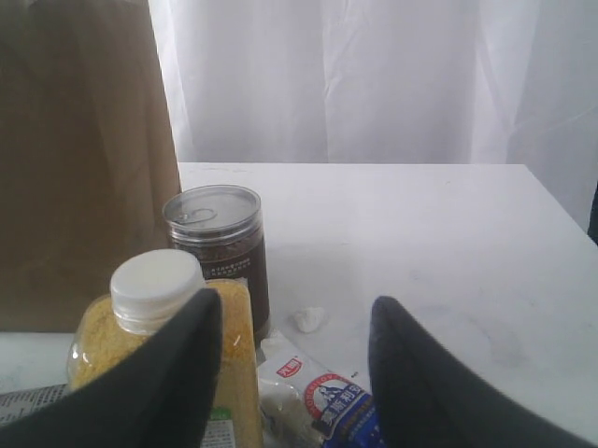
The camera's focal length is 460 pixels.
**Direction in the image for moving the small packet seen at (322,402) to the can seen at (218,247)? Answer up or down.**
up

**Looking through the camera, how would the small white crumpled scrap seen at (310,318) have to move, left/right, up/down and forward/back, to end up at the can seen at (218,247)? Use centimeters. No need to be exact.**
left by 7, up by 7 and back by 8

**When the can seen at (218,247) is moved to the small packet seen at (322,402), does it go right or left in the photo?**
right

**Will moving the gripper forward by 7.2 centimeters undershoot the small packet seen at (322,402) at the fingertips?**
yes

